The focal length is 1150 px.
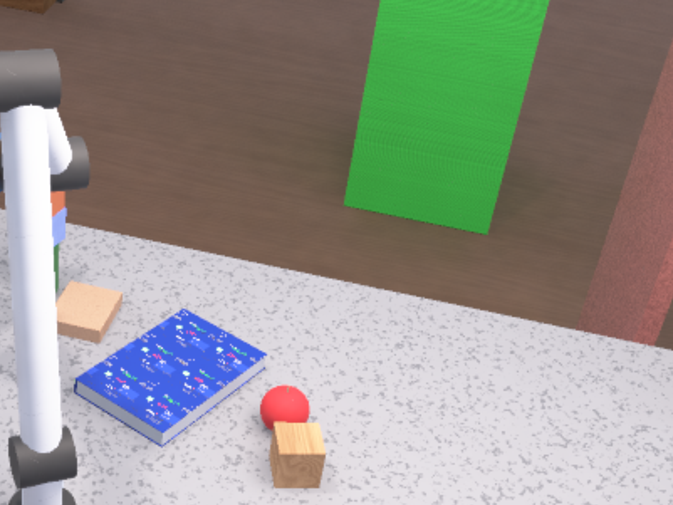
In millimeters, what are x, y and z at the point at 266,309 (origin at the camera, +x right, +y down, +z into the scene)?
(-99, 80, 1606)

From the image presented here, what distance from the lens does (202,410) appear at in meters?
1.40

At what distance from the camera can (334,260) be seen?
9.481 feet

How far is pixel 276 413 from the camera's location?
1.36m

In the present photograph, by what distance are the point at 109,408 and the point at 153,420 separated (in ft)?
0.21

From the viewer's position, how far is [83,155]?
3.770 feet

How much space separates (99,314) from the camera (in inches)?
59.13

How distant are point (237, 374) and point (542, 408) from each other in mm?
404

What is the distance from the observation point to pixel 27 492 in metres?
1.16

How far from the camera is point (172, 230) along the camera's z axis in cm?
289.4

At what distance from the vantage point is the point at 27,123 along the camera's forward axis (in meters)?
1.01

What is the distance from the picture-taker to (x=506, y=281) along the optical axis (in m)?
2.93

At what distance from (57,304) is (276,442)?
38.6cm

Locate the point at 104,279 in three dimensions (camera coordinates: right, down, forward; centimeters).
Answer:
(-32.6, 3.8, 160.9)

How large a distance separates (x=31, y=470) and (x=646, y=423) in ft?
2.66

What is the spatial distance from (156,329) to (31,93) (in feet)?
1.81

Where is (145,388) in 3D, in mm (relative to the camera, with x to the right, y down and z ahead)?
(-233, 166, 1390)
